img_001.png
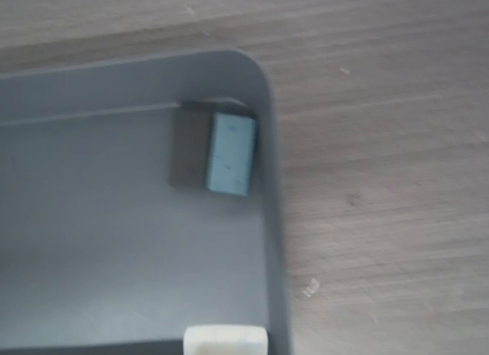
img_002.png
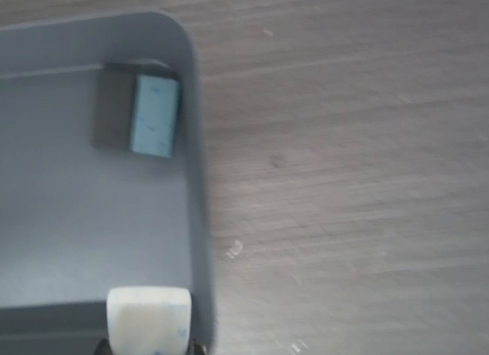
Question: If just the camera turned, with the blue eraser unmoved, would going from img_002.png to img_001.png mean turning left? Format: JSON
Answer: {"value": "yes"}

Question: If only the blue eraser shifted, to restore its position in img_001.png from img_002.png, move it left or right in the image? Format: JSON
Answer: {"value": "right"}

